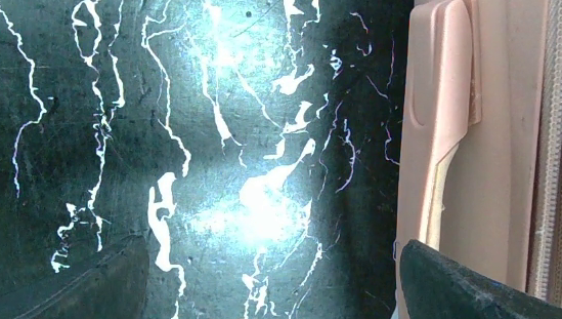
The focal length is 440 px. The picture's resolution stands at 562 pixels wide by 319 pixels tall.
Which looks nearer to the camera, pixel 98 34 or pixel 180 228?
pixel 98 34

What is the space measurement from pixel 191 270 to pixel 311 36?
0.134 m

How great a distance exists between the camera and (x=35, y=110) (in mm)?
196

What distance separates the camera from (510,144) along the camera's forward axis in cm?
14.1

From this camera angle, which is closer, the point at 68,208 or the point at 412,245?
the point at 412,245

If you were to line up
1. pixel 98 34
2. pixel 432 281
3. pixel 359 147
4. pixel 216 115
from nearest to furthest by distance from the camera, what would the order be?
pixel 432 281, pixel 98 34, pixel 216 115, pixel 359 147

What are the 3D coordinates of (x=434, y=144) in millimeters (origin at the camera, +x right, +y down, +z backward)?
(55, -5, -159)

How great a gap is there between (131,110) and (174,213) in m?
0.054

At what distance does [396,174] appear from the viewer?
25.0 cm

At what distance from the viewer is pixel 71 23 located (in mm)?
193

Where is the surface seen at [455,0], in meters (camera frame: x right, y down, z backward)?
(0.057, -0.052, -0.150)

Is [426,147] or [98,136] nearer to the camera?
[426,147]

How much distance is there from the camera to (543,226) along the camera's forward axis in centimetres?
13.1

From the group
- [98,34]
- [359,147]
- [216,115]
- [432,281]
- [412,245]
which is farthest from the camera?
[359,147]

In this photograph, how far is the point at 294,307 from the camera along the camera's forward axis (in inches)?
9.92

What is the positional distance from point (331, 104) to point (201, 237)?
0.096 m

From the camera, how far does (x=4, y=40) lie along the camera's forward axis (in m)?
0.188

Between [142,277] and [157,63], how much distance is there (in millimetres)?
104

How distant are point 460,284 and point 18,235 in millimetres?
195

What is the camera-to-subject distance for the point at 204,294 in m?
0.235

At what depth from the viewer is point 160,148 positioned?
0.701 ft

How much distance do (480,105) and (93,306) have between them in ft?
0.448

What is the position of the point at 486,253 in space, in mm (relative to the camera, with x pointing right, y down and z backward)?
(73, 34, -155)
